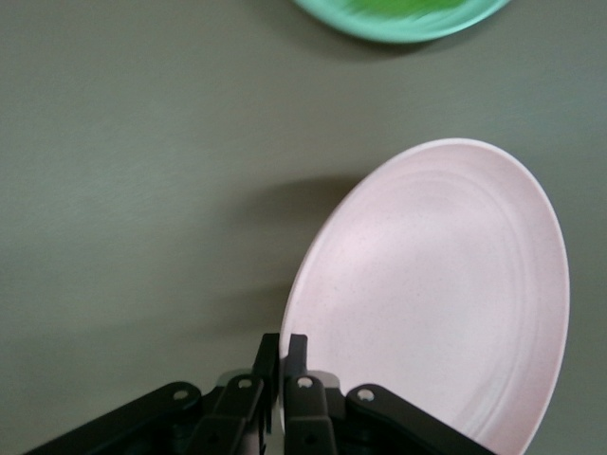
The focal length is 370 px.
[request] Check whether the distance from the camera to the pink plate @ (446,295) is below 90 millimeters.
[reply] No
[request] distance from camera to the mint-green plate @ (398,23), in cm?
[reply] 23.3
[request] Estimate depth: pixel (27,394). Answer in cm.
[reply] 24.5
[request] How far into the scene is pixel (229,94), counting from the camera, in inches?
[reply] 9.4
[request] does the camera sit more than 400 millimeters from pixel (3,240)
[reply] No
